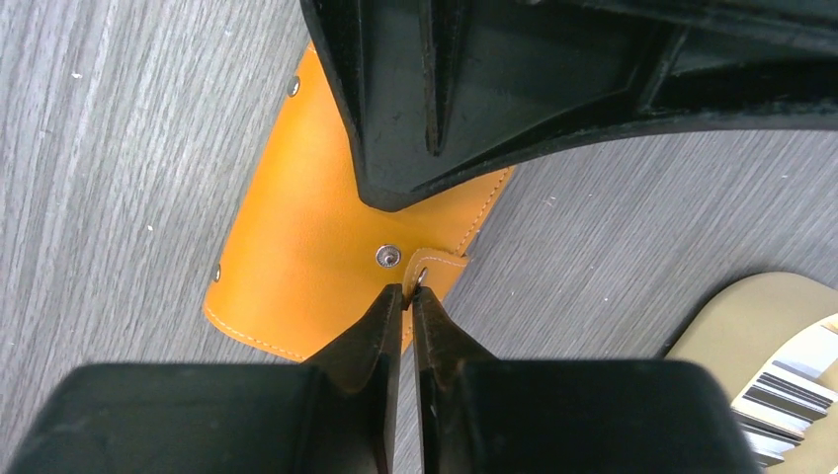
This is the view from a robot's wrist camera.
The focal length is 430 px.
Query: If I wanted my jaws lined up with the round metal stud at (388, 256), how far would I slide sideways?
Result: For the round metal stud at (388, 256): 0.6 centimeters to the left.
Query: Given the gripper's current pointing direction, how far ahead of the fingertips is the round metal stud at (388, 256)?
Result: Around 0.9 centimeters to go.
